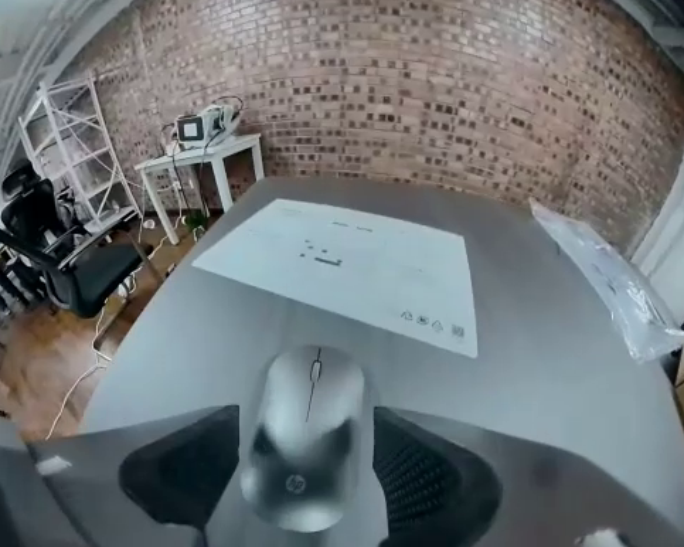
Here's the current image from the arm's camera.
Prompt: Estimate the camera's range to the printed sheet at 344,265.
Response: 234 millimetres, roughly.

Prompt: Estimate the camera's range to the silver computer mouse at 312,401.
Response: 94 millimetres, roughly.

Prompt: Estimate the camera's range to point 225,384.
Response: 123 millimetres, roughly.

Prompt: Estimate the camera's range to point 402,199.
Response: 401 millimetres, roughly.

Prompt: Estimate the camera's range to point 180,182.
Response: 1710 millimetres, roughly.

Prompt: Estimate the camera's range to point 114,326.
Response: 999 millimetres, roughly.

